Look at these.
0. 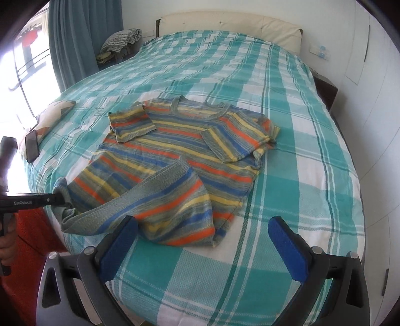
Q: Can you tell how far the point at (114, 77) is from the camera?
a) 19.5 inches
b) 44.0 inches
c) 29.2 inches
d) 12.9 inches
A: c
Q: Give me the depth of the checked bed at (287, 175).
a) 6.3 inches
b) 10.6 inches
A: b
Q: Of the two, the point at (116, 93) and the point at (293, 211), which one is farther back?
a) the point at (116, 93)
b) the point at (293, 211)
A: a
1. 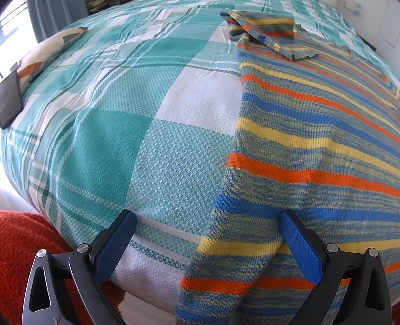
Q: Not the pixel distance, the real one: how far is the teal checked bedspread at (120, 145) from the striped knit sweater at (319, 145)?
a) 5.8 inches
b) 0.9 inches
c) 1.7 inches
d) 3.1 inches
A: a
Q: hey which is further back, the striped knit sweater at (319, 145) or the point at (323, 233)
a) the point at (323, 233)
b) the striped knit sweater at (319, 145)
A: b
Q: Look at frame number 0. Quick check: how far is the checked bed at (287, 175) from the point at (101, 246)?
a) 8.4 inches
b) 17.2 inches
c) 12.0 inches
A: c
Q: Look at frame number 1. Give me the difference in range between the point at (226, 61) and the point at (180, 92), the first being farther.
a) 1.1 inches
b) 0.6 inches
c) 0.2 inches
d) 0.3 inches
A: a
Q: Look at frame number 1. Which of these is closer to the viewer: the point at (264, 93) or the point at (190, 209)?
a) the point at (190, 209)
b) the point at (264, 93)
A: a
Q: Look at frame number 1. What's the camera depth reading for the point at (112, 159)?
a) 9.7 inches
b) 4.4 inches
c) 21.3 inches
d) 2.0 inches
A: b
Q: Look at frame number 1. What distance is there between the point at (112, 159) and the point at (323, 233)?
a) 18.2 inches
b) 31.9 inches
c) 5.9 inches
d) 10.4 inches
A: c
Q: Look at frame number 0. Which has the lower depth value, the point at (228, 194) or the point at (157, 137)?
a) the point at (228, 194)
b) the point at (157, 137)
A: a
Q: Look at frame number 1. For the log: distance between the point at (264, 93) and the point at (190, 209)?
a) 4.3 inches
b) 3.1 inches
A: a
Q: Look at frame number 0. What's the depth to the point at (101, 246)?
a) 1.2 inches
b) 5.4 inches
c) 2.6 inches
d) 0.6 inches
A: c
